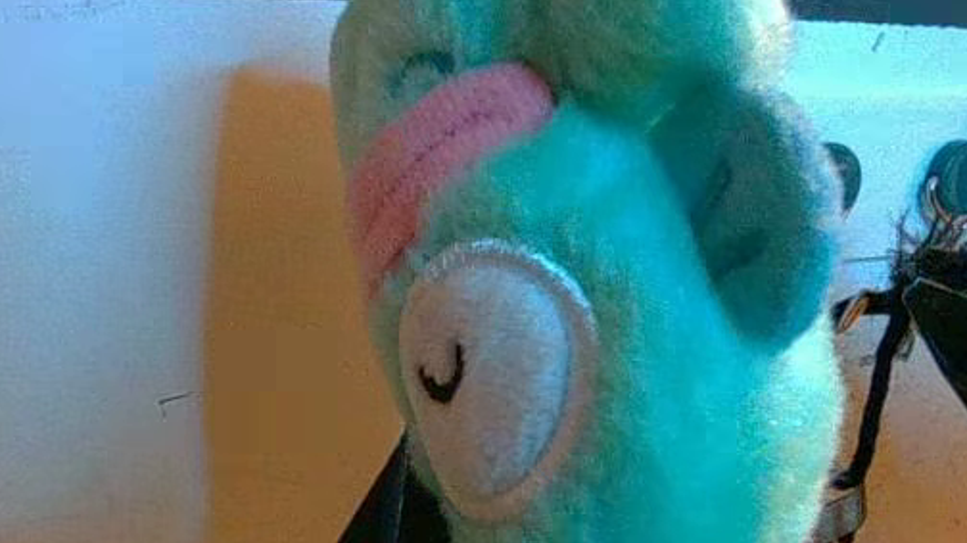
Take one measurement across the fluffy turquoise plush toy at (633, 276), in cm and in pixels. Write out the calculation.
Real span ~ 3.8 cm
Endpoints: (371, 316), (834, 247)
Apparent span = sqrt((834 - 371)**2 + (316 - 247)**2) = 468 px
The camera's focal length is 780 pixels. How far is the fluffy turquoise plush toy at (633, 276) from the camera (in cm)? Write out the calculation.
Depth = focal length * real span / apparent span = 780 * 3.8 / 468 = 6.3 cm
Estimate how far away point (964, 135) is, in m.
0.178
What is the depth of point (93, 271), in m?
0.122
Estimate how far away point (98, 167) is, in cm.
12.0
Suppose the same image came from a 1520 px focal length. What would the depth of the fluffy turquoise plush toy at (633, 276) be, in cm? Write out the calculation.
Depth = focal length * real span / apparent span = 1520 * 3.8 / 468 = 12.3 cm
